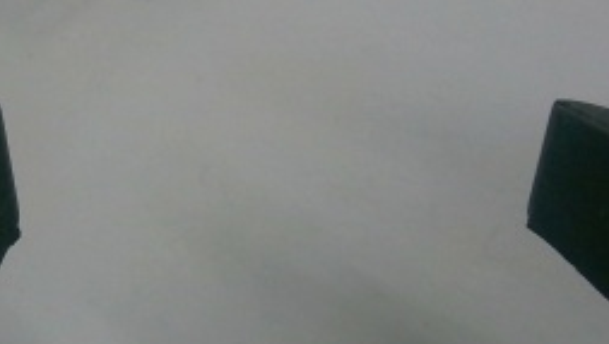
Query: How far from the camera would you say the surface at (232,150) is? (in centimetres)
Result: Somewhere near 17.2 cm.
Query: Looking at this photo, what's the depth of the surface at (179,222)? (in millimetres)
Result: 158 mm from the camera.
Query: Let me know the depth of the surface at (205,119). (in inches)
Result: Its depth is about 7.1 in.
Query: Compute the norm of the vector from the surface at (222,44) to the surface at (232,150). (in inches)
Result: That's roughly 2.1 in.
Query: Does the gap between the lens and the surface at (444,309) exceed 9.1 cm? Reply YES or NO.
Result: YES
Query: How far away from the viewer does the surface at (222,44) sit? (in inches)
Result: The camera is 7.9 in from the surface at (222,44).
